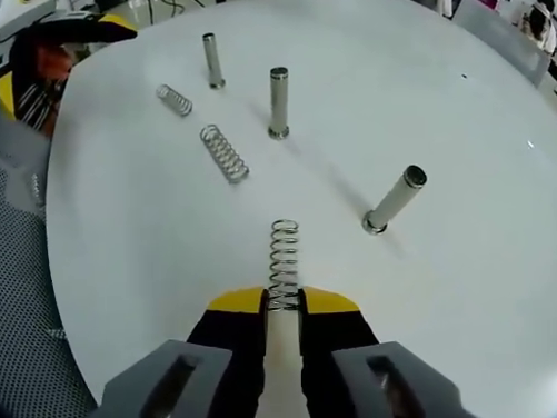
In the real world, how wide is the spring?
1.6 cm
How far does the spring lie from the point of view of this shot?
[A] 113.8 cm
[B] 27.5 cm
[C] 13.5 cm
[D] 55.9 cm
[C]
